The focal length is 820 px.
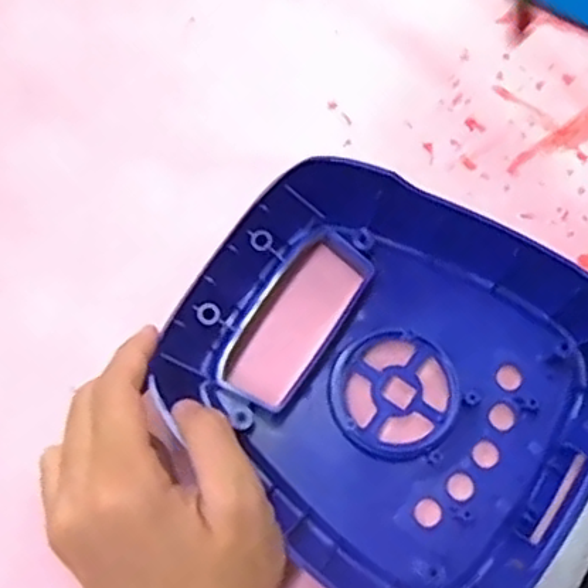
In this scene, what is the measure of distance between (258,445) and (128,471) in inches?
3.33

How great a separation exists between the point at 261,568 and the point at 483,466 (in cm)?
11.8

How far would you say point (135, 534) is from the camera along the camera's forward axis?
0.905 feet

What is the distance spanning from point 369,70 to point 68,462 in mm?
241

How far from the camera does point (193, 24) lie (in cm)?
41.1

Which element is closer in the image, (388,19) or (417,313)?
(417,313)

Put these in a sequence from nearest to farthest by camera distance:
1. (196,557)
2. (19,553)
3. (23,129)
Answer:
(196,557) → (19,553) → (23,129)

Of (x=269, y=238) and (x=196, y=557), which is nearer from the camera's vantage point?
(x=196, y=557)

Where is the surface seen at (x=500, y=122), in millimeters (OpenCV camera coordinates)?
(103, -85, 405)

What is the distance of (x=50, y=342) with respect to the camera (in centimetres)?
37.2

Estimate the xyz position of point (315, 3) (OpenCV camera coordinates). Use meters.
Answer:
(0.011, -0.149, 0.420)

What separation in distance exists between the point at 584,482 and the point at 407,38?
0.761ft

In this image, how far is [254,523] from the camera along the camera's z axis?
0.289 meters

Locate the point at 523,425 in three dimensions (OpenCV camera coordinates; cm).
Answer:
(10.2, 5.9, 36.3)

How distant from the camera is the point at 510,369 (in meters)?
0.371

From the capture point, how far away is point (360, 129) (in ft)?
1.326

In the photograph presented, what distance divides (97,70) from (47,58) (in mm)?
24

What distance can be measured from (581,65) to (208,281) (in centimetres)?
22.7

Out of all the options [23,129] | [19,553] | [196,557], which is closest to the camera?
[196,557]

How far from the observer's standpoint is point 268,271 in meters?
0.360

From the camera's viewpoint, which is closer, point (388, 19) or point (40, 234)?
point (40, 234)

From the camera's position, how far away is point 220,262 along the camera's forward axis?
13.78 inches

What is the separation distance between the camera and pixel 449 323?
14.64 inches
